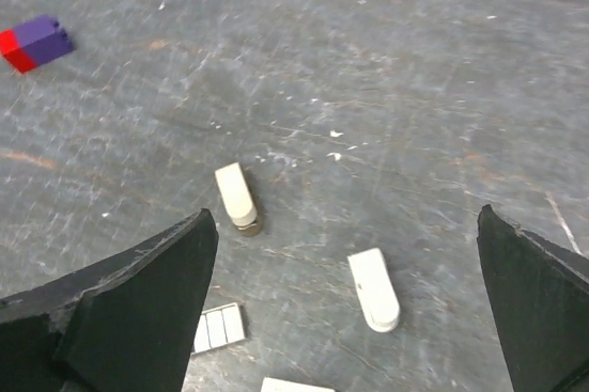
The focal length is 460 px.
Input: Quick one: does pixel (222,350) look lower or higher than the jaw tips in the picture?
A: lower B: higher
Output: A: lower
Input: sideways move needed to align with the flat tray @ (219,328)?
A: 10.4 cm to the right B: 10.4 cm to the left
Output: B: 10.4 cm to the left
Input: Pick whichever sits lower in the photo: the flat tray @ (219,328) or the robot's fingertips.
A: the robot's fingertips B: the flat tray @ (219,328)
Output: B: the flat tray @ (219,328)
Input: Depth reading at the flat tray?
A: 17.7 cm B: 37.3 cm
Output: B: 37.3 cm
